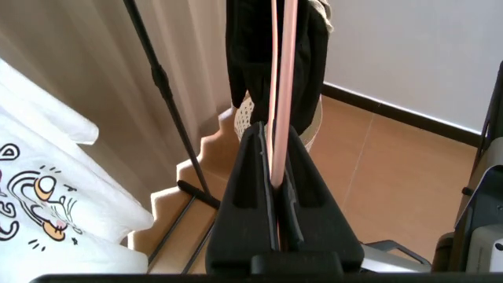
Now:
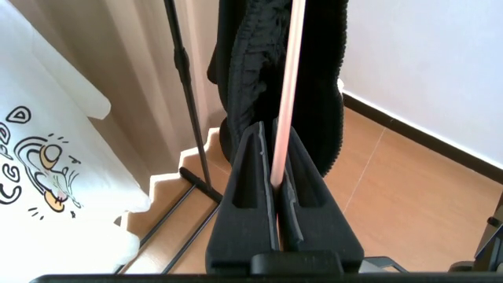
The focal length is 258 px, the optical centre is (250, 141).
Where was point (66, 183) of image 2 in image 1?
[65, 212]
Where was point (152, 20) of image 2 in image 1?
[129, 42]
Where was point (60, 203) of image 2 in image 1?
[61, 232]
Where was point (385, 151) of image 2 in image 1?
[377, 136]
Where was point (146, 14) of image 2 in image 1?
[122, 37]
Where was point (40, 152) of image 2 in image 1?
[34, 185]
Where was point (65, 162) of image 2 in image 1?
[61, 191]
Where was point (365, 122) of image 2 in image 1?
[354, 111]
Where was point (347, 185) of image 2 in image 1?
[344, 175]
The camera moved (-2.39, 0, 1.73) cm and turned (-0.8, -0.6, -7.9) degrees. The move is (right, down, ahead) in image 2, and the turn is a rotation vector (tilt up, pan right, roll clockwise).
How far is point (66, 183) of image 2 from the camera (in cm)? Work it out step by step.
Match in image 1: (65, 212)
Lens distortion: small
Corrected for the turn = (65, 212) rotated by (0.8, 0.6, 7.9) degrees = (62, 182)
Shift in x = 62 − 66 = -4 px, too small to triangulate
Depth ≈ 57.7 cm
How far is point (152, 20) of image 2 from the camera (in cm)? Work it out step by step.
Match in image 1: (129, 42)
Lens distortion: small
Corrected for the turn = (129, 42) rotated by (0.8, 0.6, 7.9) degrees = (147, 23)
Shift in x = 147 − 152 = -5 px, too small to triangulate
Depth ≈ 76.4 cm
